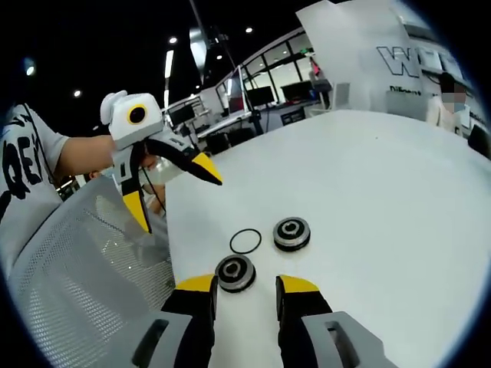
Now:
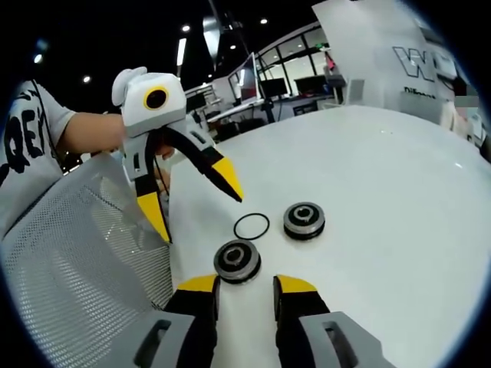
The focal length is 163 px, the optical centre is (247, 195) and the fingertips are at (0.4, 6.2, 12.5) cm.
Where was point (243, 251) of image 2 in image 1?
[240, 265]
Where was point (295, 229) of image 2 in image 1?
[284, 242]
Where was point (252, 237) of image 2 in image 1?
[246, 251]
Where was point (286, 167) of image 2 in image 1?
[275, 181]
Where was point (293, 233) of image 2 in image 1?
[282, 246]
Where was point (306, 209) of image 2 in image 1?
[293, 224]
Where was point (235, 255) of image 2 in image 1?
[233, 268]
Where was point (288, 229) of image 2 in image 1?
[277, 243]
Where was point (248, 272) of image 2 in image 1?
[245, 282]
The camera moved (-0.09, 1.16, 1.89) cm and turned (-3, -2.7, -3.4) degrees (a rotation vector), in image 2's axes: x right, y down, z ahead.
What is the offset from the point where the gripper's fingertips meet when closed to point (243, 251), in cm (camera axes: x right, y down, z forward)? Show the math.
Match in image 1: (240, 265)
Lens distortion: small
Without the rotation = (240, 265) rotated by (3, 2.7, 3.4) degrees = (244, 255)
Parallax in y = 255 − 251 = 4 px, too small to triangulate
Estimated depth ≈ 13.6 cm
Right of the camera ≈ -0.3 cm
Down from the camera ≈ 4.9 cm
Offset = (right, down, depth) − fingertips = (-0.3, 4.9, 13.6) − (0.4, 6.2, 12.5) = (-0.7, -1.3, 1.1) cm
Would the fingertips close on that exact spot? maybe
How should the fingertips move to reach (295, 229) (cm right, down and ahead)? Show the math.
Match in image 1: (284, 242)
Lens distortion: small
Without the rotation = (284, 242) rotated by (3, 2.7, 3.4) degrees = (289, 236)
Parallax in y = 236 − 229 = 7 px, too small to triangulate
Estimated depth ≈ 14.2 cm
Right of the camera ≈ 4.5 cm
Down from the camera ≈ 3.1 cm
Offset = (right, down, depth) − fingertips = (4.5, 3.1, 14.2) − (0.4, 6.2, 12.5) = (4.1, -3.1, 1.7) cm
Would the fingertips close on that exact spot? no
